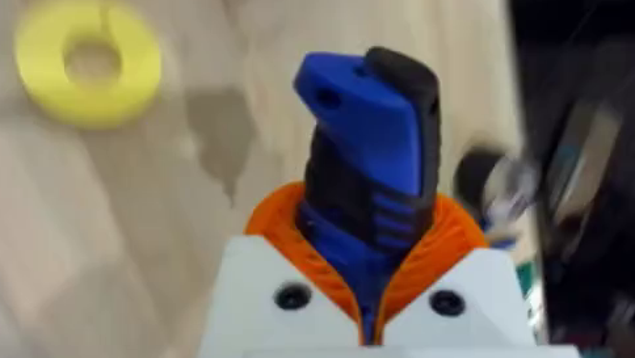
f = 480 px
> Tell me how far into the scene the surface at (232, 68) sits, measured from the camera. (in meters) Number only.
0.404
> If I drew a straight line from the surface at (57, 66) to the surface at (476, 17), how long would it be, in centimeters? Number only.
41.2
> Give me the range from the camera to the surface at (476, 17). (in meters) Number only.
0.519
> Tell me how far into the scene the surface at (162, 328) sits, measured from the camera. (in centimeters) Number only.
43.0
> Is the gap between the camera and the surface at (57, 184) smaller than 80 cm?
Yes.
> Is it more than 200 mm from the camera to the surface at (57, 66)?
Yes.
